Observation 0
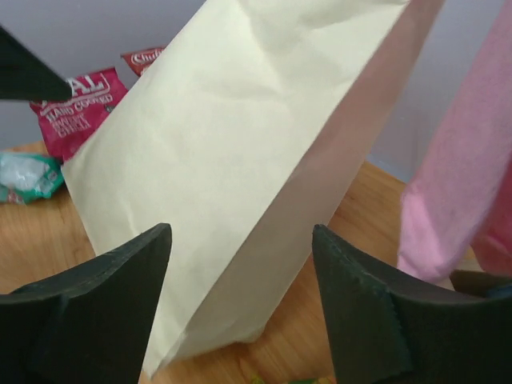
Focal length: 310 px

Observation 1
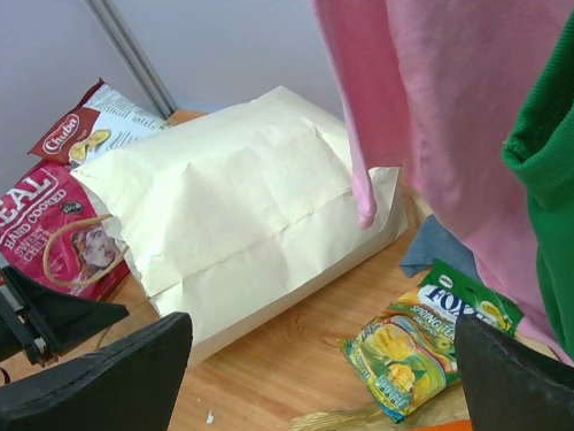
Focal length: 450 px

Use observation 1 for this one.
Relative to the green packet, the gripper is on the left.
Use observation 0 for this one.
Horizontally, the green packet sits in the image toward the left.
